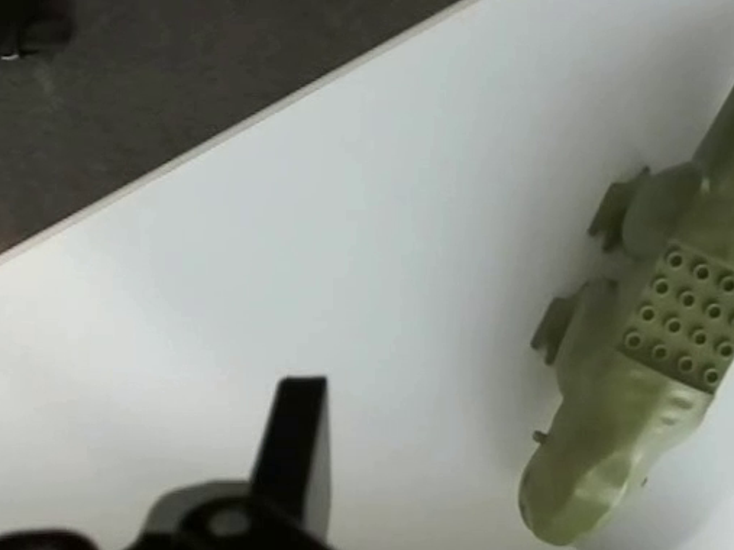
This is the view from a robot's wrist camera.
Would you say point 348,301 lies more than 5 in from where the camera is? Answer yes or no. yes
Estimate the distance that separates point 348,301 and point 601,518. 4 in
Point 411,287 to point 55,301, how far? 4 in
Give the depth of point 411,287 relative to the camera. 13 in
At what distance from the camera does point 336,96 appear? 13 in
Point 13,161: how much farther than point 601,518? 30 in
